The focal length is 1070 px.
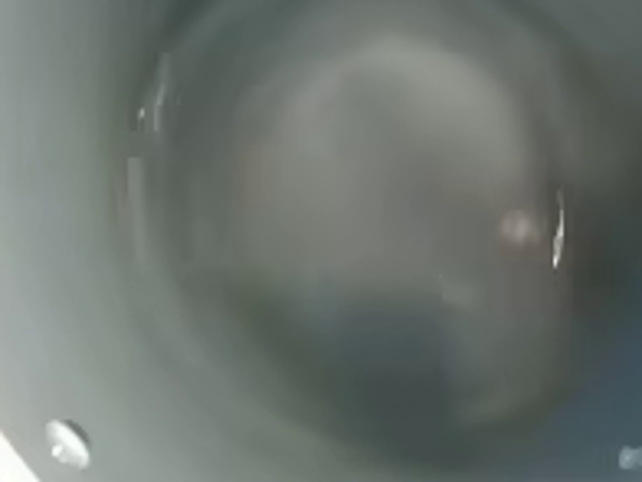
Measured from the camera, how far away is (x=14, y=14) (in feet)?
0.297

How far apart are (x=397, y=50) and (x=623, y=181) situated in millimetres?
38

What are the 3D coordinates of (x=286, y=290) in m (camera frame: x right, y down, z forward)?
(-0.005, 0.007, 0.157)

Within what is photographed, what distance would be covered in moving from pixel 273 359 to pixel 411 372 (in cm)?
2.0

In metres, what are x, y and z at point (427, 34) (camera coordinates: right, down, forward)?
(0.016, -0.031, 0.156)

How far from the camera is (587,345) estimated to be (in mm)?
152

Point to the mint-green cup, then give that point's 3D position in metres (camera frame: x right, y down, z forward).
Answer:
[470, 119], at (0.022, -0.018, 0.158)

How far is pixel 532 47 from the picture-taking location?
0.501ft

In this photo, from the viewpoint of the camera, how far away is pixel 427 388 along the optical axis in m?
0.157

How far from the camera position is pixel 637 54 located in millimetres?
133

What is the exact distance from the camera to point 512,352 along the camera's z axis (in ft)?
0.515

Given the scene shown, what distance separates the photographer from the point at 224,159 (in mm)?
155

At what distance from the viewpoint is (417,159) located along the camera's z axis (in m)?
0.158
